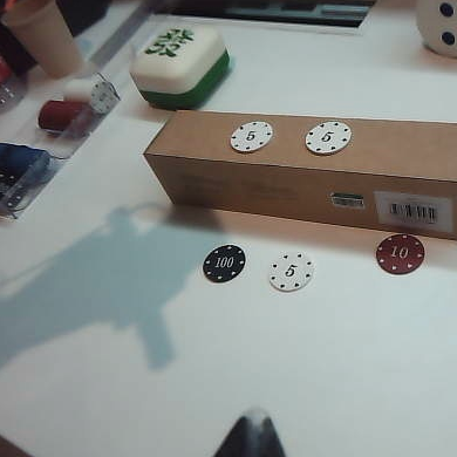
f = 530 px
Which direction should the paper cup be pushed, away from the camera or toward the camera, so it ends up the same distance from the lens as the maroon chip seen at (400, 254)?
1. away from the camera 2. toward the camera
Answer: 2
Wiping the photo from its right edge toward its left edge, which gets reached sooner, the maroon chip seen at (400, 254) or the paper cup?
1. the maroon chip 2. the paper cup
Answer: 1
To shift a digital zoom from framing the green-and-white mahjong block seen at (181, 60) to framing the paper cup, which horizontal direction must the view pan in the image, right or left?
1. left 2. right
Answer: 1
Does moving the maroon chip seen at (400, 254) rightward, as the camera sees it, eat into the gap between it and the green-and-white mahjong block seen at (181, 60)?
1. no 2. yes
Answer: 1
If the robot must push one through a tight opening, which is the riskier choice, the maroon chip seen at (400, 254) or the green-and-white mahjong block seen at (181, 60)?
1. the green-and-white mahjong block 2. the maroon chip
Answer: 1
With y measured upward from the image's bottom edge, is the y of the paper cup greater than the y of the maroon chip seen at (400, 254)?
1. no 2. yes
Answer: 2
